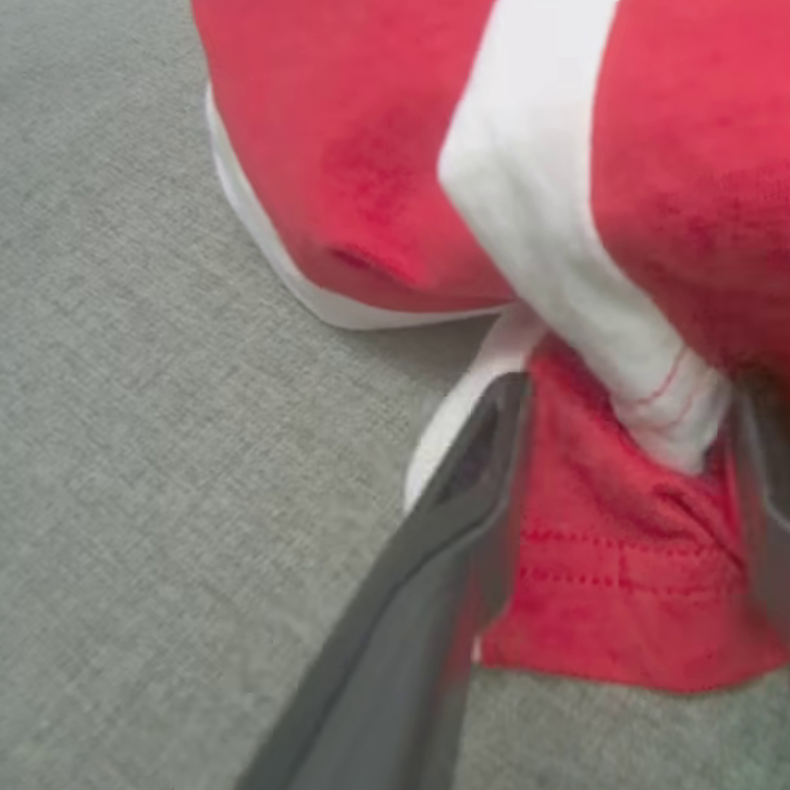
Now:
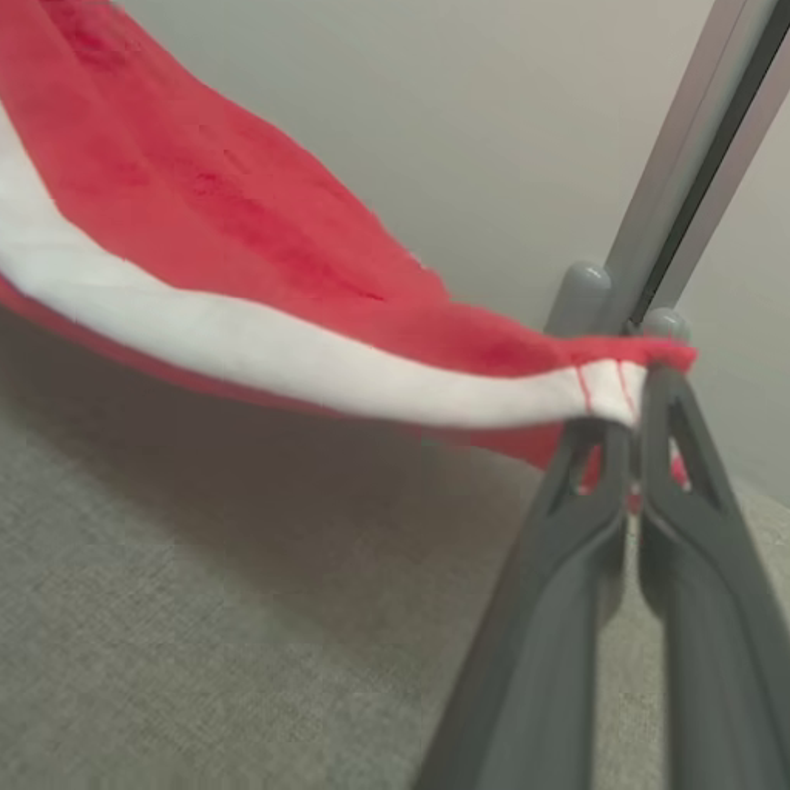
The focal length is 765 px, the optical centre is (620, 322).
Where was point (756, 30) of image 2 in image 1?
out of view
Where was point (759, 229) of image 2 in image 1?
out of view
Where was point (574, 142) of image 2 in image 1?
out of view
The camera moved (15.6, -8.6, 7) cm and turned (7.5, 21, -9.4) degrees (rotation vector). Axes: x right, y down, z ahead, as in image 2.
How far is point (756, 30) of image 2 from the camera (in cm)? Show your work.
In image 1: out of view, so can't triangulate
Depth ≈ 48.7 cm
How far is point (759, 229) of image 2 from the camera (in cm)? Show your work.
In image 1: out of view, so can't triangulate
Depth ≈ 54.2 cm
